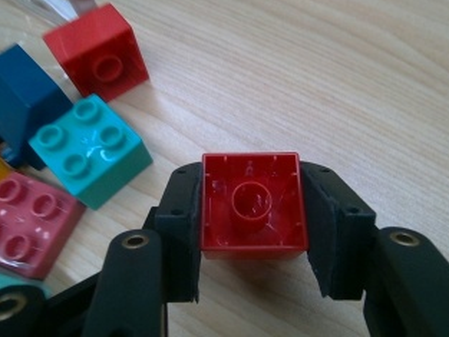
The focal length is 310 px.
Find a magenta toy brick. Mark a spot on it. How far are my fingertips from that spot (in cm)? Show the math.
Where the fingertips would meet: at (248, 183), depth ≈ 11.2 cm
Magenta toy brick: at (17, 233), depth ≈ 10.9 cm
Forward = object depth − fingertip depth = 10.9 − 11.2 = -0.3 cm
Right of the fingertips ≈ -8.1 cm
Down from the fingertips ≈ 1.7 cm
Straight-line distance = √(forward² + right² + down²) = √((-0.3)² + (-8.1)² + 1.7²) = 8.3 cm
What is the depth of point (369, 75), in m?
0.148
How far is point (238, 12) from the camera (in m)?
0.168
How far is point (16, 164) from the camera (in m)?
0.124
